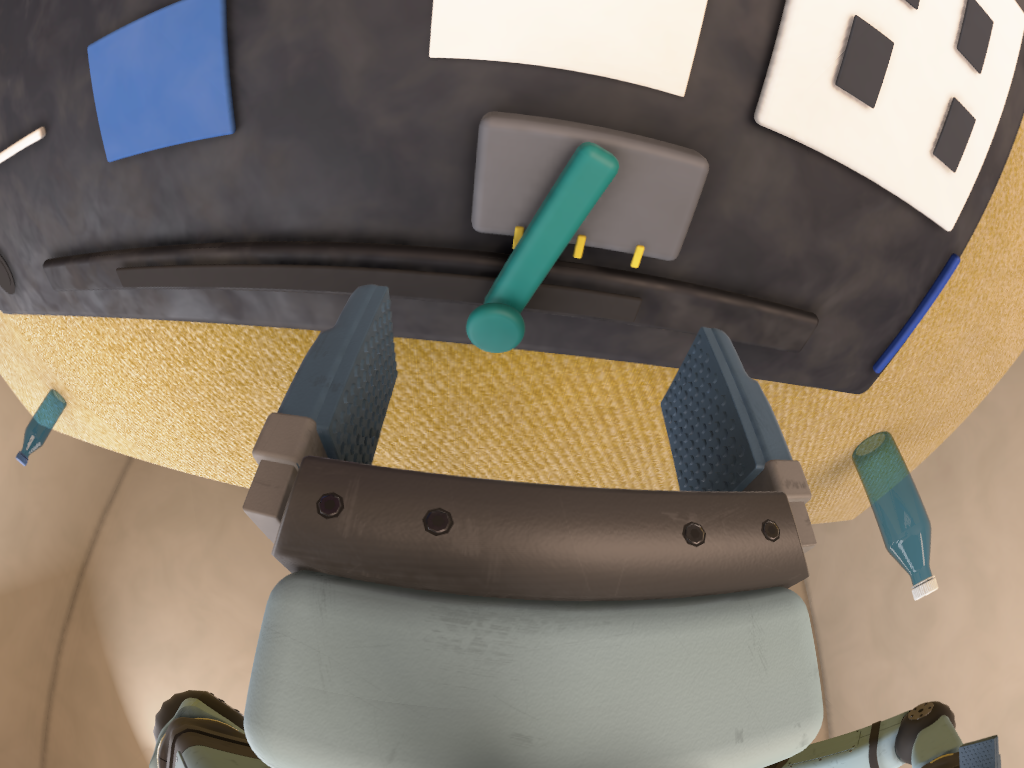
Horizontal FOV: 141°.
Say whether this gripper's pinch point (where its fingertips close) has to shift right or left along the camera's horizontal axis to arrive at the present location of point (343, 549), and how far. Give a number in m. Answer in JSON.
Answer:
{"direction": "left", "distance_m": 0.035}

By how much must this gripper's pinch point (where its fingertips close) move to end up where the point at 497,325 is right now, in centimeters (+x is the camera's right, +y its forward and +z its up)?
(-1.6, 5.9, 1.6)

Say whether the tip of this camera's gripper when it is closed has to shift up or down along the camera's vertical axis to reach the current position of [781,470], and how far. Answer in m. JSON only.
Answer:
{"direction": "down", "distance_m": 0.031}

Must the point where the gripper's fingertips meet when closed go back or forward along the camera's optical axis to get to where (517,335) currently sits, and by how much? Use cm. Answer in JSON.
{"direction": "forward", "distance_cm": 6.3}

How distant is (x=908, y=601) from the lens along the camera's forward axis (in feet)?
3.356

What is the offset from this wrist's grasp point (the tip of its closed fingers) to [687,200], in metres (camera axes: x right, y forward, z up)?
(0.068, 0.029, 0.070)

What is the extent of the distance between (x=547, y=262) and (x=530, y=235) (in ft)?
0.047

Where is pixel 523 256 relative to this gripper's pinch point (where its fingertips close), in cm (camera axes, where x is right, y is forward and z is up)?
(-0.5, 4.2, 4.4)

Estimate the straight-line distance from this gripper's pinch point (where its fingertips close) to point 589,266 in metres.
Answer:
0.093

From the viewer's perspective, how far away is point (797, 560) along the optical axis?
61mm

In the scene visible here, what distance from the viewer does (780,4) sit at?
9.8cm

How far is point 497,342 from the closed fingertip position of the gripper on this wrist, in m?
0.070

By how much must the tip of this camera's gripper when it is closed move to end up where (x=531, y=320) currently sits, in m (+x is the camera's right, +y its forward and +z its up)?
(0.002, 0.108, 0.026)

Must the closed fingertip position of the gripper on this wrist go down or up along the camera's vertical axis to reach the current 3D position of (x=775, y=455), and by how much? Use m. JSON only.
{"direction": "down", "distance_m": 0.028}

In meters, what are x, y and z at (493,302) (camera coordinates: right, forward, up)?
(-0.008, 0.188, 0.037)

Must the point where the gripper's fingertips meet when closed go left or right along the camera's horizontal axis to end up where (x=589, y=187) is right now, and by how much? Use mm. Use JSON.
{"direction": "right", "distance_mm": 21}

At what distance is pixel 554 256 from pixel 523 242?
0.015 meters

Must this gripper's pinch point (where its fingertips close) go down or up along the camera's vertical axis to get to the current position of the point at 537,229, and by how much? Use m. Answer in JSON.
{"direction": "up", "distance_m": 0.053}

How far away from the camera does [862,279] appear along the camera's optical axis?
0.641ft

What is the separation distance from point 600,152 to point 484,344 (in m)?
0.103
